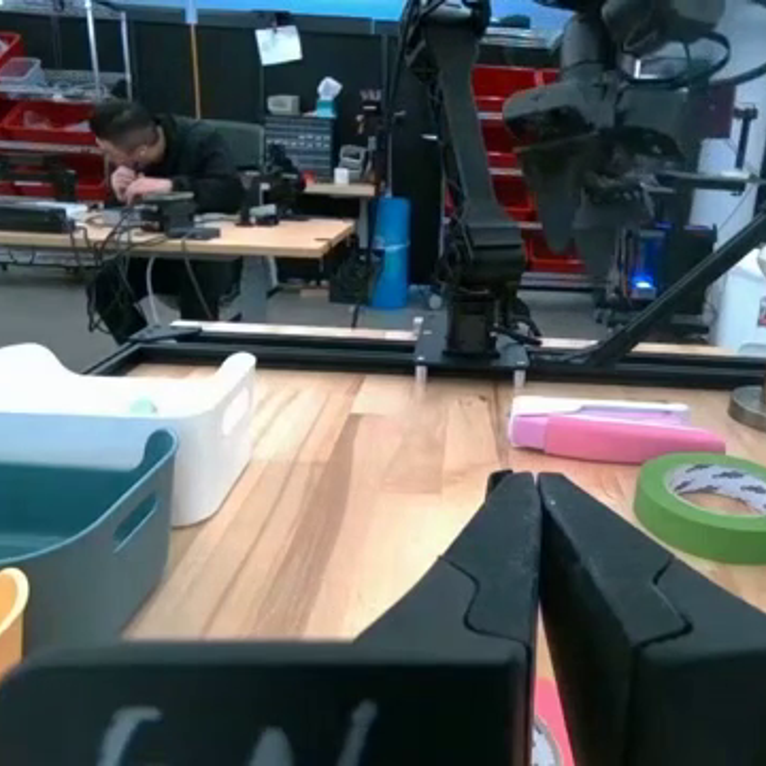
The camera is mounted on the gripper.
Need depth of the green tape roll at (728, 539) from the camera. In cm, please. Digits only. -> 44
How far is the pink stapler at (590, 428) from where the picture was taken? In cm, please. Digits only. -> 57
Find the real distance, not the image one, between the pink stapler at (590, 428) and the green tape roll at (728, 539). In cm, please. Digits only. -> 16
